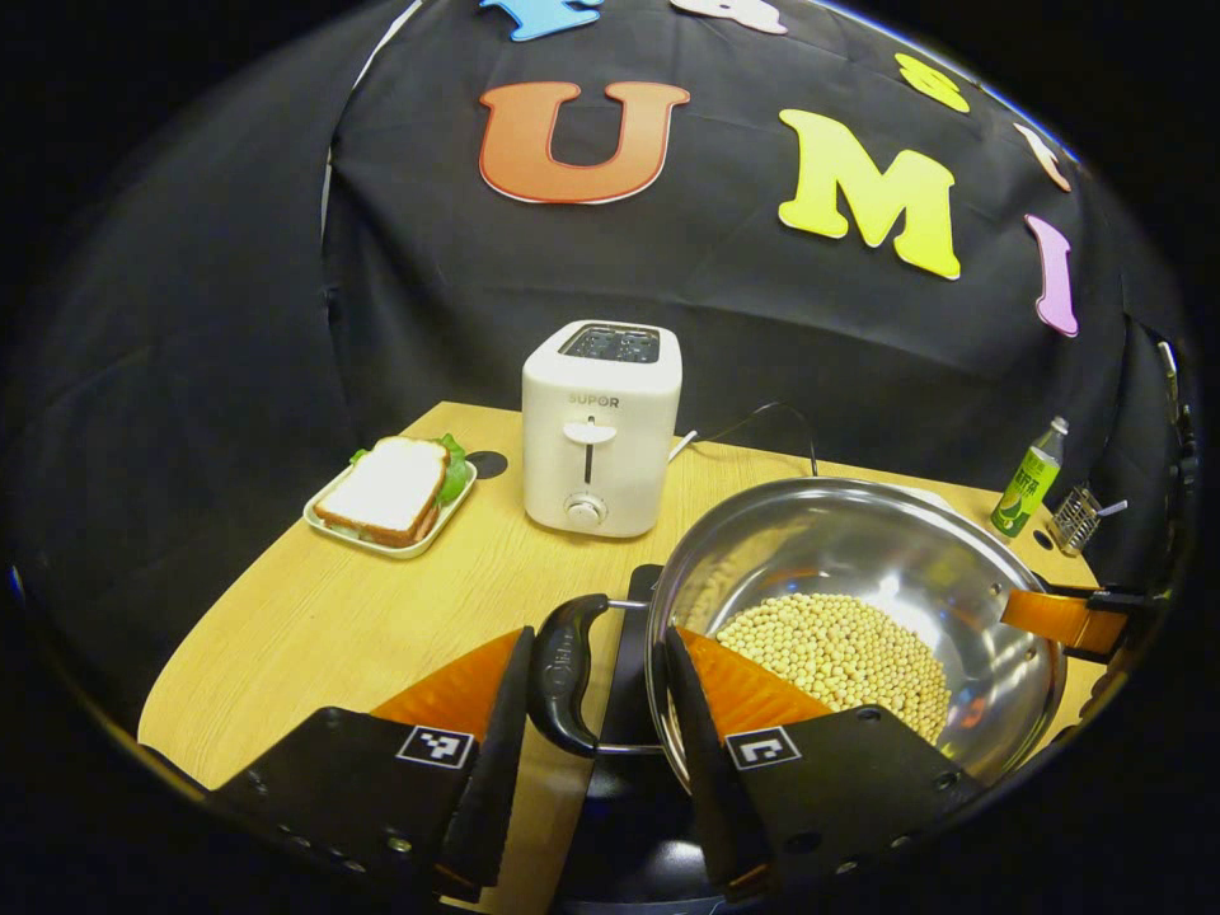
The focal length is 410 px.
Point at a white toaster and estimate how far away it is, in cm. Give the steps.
Location: (606, 366)
Opposite edges: (522, 418), (672, 436)
Apparent size = sqrt((672 - 522)^2 + (436 - 418)^2) = 151 px
Physical size ≈ 10.7 cm
Depth = focal length * physical size / apparent size = 410 * 10.7 / 151 = 29.1 cm
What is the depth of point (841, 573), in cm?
22.6
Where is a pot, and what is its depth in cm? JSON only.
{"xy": [815, 535], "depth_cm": 22.5}
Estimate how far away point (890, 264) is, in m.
0.45
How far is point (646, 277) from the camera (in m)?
0.51
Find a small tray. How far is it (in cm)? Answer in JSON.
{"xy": [336, 531], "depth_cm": 27.9}
